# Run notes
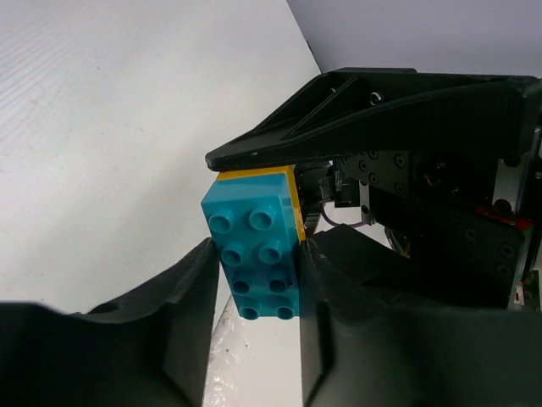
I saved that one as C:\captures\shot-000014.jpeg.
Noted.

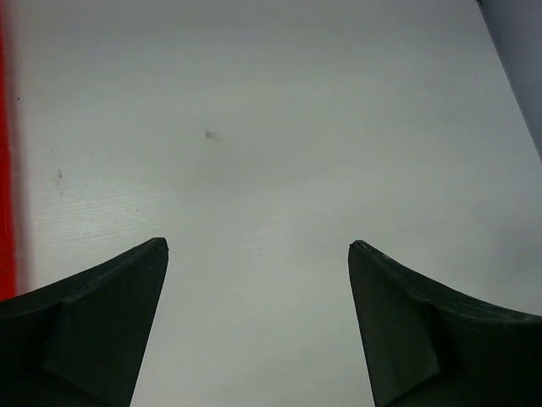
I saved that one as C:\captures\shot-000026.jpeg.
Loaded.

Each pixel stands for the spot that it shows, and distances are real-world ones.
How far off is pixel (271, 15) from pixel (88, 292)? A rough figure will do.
Approximately 56 cm.
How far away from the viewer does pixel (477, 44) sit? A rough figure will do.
Approximately 65 cm.
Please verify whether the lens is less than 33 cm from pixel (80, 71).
No.
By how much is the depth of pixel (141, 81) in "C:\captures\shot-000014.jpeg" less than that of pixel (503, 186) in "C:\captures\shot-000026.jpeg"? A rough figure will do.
24 cm.
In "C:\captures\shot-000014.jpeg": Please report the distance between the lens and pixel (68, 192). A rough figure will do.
Approximately 29 cm.
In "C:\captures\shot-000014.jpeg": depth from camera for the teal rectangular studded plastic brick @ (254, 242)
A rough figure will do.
Approximately 13 cm.
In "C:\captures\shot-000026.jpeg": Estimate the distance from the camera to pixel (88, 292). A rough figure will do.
Approximately 9 cm.
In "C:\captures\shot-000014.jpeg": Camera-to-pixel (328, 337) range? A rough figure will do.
Approximately 7 cm.
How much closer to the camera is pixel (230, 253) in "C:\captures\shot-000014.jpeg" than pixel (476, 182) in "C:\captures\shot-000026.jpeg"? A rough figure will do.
44 cm.
